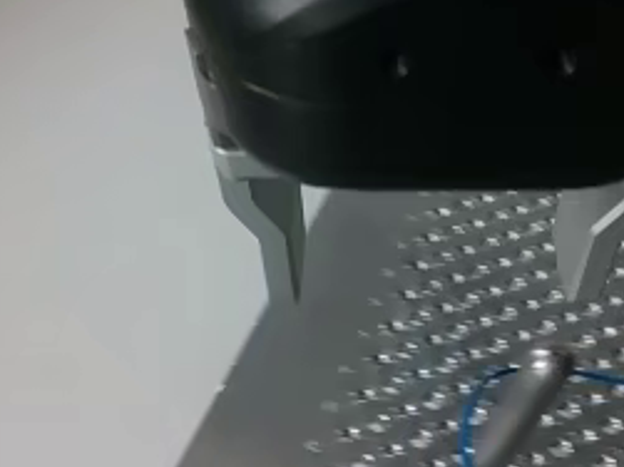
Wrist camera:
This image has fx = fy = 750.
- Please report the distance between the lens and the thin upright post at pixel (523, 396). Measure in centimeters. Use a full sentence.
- The camera sees the thin upright post at pixel (523, 396) at a depth of 19.1 centimeters.
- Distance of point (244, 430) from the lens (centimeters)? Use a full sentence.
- From the viewpoint of this photo, point (244, 430) is 33.0 centimeters away.
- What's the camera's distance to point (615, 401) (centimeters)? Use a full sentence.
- Point (615, 401) sits 34.5 centimeters from the camera.
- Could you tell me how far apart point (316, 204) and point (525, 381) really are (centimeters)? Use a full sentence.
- Point (316, 204) and point (525, 381) are 23.7 centimeters apart.
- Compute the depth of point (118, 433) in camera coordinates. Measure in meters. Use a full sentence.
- Seen from the camera, point (118, 433) lies at a depth of 0.336 meters.
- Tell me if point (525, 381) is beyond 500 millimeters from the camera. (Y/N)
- N
